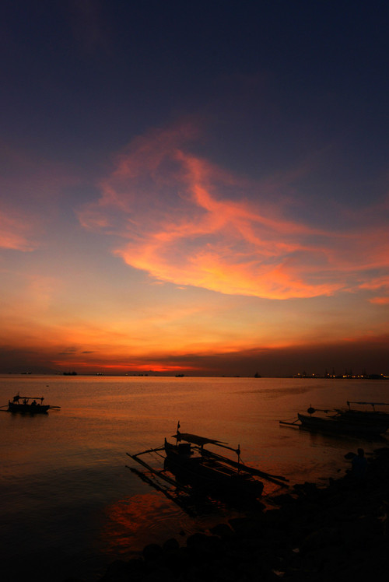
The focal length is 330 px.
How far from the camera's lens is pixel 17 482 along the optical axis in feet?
80.9

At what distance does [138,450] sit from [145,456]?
311cm

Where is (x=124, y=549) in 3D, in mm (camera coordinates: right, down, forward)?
(-3194, 11736, 15164)

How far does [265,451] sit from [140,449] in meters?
13.3

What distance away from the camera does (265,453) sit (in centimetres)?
3428

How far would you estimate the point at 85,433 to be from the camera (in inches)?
1769

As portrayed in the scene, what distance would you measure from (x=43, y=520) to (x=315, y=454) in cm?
2637

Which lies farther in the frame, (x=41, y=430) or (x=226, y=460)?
(x=41, y=430)

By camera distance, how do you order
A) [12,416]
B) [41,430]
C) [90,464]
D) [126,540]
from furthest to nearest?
1. [12,416]
2. [41,430]
3. [90,464]
4. [126,540]

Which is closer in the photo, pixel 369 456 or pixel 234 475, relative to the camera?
pixel 234 475

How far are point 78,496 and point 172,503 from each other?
631cm

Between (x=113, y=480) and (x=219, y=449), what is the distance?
14.2 meters

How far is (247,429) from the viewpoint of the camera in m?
48.2

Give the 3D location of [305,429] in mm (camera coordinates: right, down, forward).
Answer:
(15735, 19710, 47438)

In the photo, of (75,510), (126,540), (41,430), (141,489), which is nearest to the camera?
(126,540)

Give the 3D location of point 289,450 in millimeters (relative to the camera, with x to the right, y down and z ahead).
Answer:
(10155, 17092, 35906)

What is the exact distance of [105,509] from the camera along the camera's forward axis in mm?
19891

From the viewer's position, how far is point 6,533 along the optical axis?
54.6 feet

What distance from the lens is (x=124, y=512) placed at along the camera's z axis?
19406mm

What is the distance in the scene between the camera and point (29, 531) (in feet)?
55.7

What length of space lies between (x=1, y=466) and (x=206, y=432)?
25069mm

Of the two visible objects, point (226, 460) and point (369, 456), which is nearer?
point (226, 460)

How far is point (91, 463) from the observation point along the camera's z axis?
1171 inches
